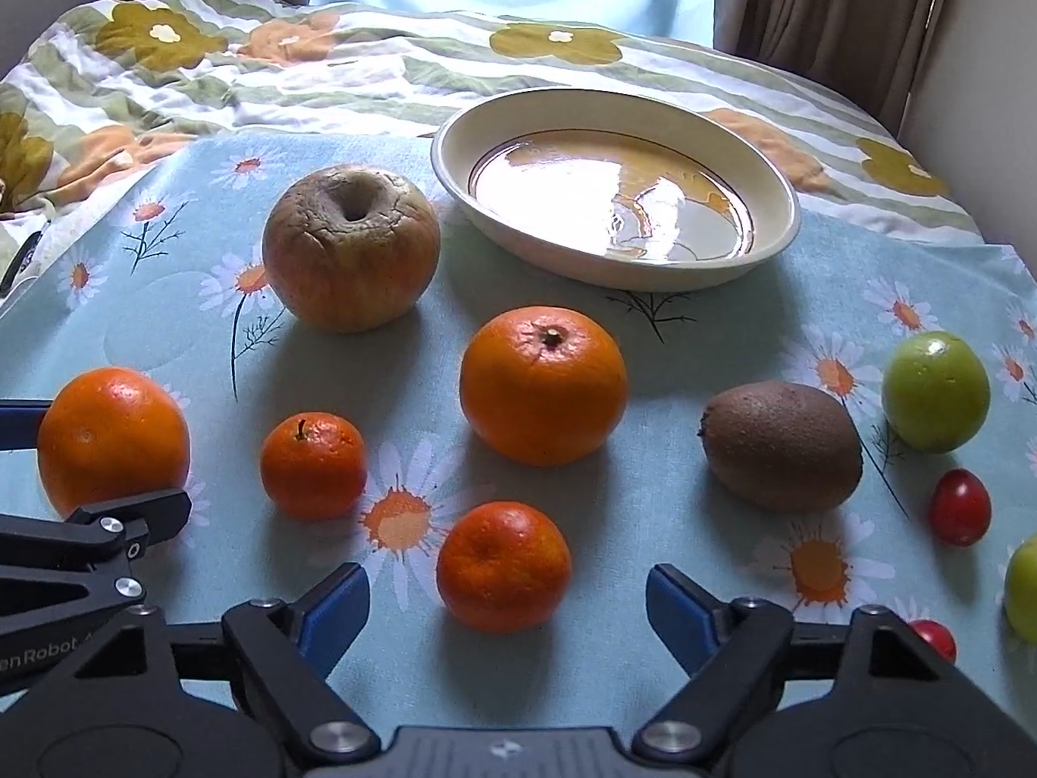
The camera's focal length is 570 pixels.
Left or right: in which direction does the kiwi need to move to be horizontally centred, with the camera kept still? left
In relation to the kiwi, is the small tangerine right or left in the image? left
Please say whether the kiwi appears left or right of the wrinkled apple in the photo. right
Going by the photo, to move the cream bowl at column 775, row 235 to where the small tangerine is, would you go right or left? left
